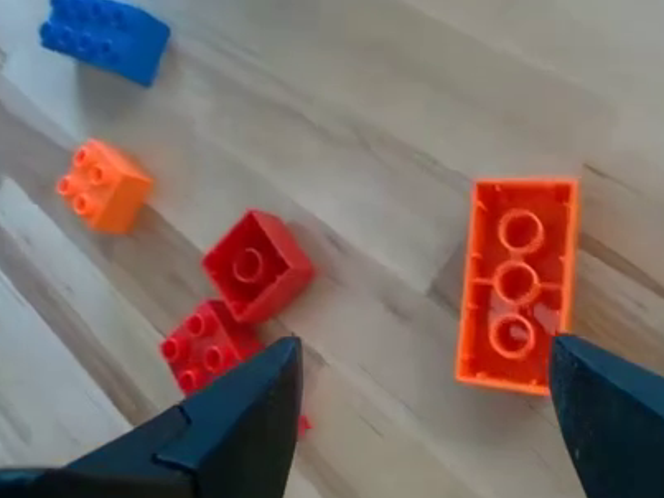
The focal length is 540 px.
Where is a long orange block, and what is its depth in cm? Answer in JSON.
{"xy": [518, 286], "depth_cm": 16.9}
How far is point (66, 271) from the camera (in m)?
0.280
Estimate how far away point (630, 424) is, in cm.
7.7
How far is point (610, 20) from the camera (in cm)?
18.3
